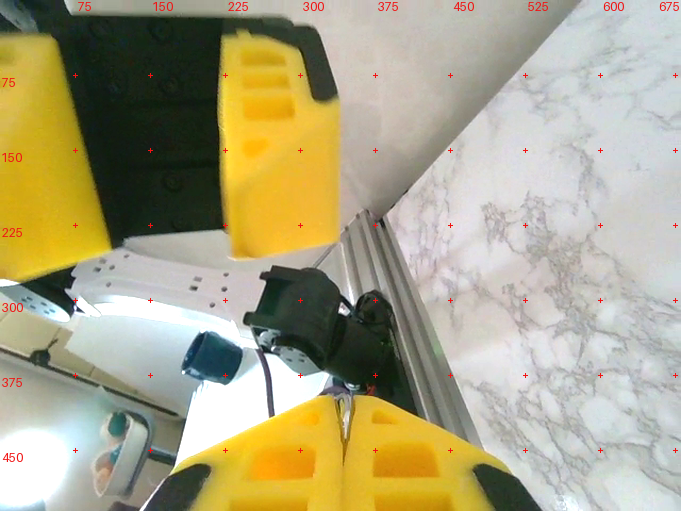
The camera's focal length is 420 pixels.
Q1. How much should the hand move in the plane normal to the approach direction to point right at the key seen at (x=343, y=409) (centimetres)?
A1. 0.0 cm right, then 0.9 cm up

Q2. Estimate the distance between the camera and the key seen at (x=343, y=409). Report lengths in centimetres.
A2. ~8.4 cm

